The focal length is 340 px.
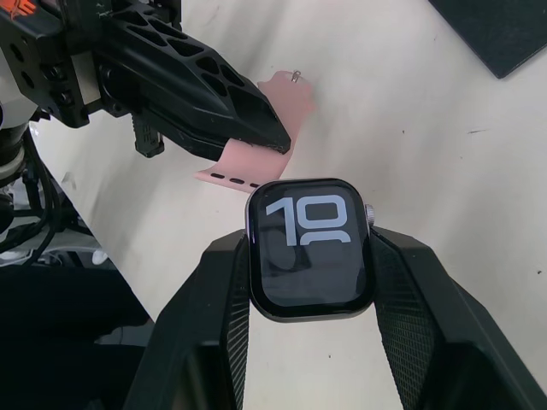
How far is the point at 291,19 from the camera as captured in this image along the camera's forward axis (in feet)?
0.703

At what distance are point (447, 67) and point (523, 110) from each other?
38 millimetres

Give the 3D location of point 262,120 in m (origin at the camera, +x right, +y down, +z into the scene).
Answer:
(-0.004, -0.028, 0.111)

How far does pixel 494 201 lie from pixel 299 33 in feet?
0.484

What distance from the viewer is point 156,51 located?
0.106 m

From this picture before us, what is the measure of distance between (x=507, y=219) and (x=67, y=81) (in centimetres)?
17.1

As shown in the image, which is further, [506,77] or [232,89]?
[506,77]

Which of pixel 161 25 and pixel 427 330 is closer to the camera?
pixel 427 330

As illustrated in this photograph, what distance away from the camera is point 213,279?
7.0 centimetres

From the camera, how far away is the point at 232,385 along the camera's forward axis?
6.1cm

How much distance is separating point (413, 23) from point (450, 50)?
1.01 inches

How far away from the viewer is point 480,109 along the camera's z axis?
144mm

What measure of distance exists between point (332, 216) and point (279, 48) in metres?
0.160

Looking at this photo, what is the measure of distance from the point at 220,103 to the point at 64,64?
5.5 cm

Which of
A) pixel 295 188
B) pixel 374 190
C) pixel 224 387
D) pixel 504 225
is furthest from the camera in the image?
pixel 374 190

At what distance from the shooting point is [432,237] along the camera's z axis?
0.149 m

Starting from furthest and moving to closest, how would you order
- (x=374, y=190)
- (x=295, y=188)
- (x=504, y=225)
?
(x=374, y=190) > (x=504, y=225) > (x=295, y=188)

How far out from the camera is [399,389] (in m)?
0.075

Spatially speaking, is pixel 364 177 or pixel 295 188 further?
pixel 364 177

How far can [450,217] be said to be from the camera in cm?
14.6

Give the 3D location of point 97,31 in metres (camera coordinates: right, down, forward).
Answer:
(-0.059, -0.057, 0.111)

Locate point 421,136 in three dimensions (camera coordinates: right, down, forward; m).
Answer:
(0.069, -0.032, 0.157)

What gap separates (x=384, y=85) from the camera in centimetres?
17.1
